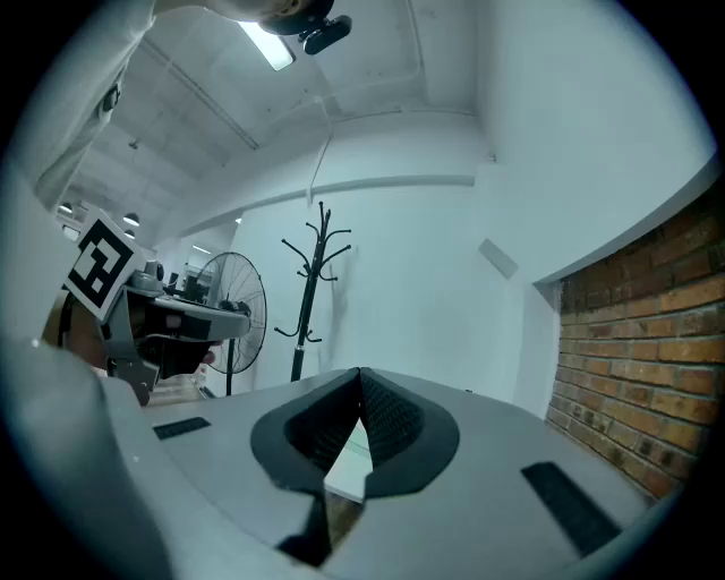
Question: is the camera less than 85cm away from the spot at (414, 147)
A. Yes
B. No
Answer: B

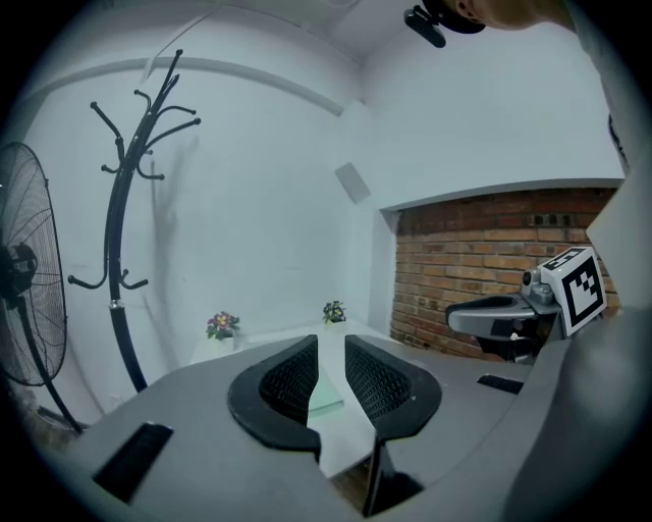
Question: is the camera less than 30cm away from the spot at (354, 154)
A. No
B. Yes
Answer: A

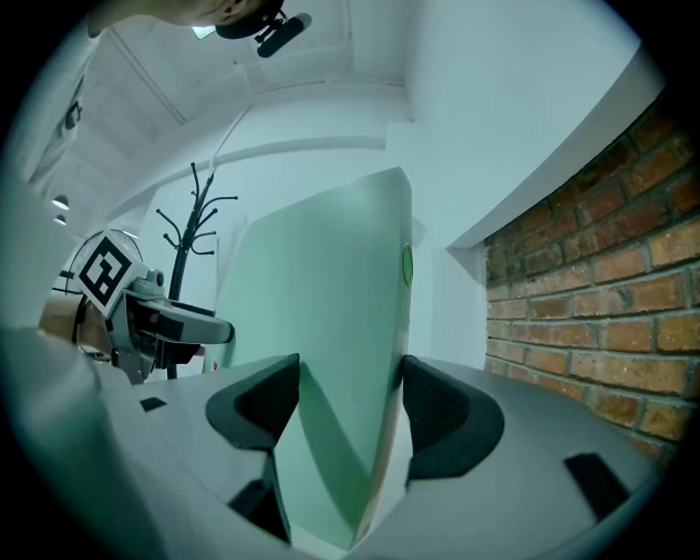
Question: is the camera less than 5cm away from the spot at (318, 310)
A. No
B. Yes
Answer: A

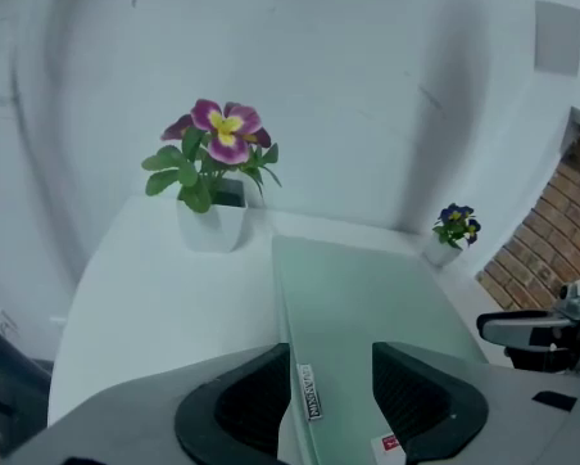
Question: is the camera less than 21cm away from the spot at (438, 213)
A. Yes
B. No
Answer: B

